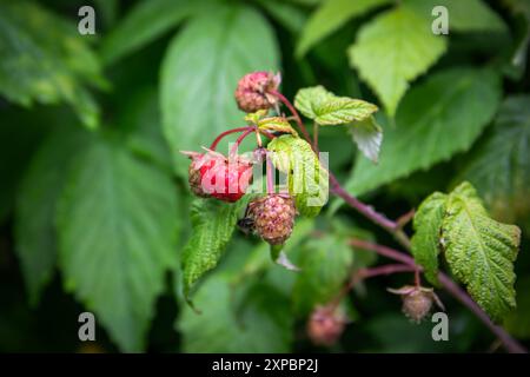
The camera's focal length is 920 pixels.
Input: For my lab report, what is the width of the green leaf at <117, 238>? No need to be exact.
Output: 0.05 metres
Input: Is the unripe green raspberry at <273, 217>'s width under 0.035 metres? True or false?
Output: true
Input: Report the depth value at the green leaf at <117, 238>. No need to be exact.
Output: 0.42 metres
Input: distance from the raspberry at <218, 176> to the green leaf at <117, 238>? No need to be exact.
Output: 0.17 metres
